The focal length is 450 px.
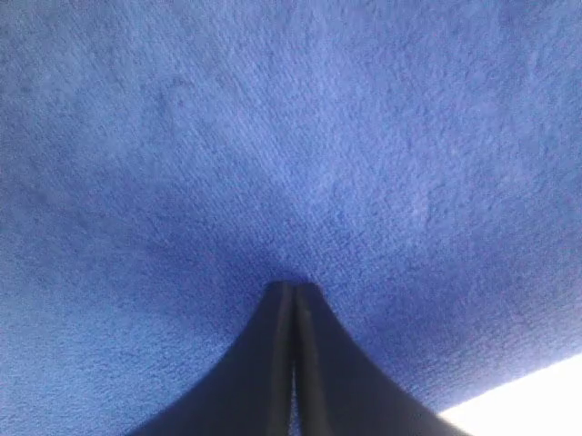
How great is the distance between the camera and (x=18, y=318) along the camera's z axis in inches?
4.54

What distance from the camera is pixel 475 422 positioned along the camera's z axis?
127 millimetres

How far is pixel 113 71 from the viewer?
10.0cm

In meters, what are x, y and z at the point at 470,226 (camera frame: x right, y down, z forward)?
(0.045, 0.007, 0.111)

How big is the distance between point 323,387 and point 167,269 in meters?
0.06

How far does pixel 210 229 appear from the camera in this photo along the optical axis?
11.1 centimetres

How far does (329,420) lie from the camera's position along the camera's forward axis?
0.06 m

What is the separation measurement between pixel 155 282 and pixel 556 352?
10.6cm

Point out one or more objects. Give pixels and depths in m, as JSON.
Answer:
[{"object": "towel", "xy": [291, 136], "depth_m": 0.105}]

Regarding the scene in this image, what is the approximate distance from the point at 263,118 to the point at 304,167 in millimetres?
15

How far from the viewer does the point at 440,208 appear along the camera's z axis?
0.11m

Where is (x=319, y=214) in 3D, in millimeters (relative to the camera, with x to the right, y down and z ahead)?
(7, 4, 111)

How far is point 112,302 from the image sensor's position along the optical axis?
11.5cm

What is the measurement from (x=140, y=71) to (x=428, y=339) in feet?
0.32

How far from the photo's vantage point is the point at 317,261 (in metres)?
0.11
